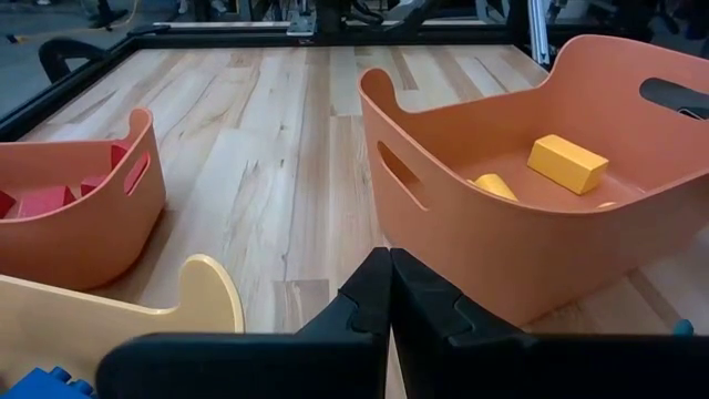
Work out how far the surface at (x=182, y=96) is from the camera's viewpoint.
It's about 473 mm away.
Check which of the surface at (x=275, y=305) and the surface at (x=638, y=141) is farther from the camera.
That's the surface at (x=638, y=141).
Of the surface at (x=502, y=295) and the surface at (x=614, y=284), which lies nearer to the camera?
The surface at (x=502, y=295).
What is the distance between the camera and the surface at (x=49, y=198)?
Looks like 276 mm.
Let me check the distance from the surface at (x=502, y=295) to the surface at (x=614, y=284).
Close to 110 mm.
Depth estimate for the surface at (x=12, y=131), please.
Somewhere near 421 mm.
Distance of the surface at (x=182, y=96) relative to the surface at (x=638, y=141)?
Looks like 520 mm.
